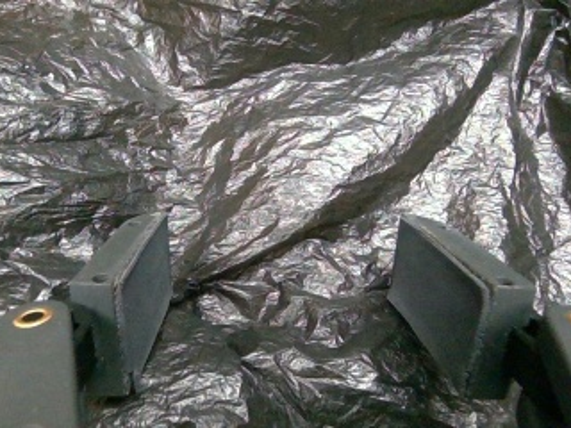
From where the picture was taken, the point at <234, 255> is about 4 in away.
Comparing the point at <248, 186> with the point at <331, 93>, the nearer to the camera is the point at <248, 186>.
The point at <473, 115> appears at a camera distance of 6 in.
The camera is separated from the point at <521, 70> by 6 in.
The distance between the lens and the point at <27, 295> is 4 in.
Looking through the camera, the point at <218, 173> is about 5 in away.
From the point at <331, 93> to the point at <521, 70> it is 3 in.
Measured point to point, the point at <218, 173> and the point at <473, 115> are 4 in apart.
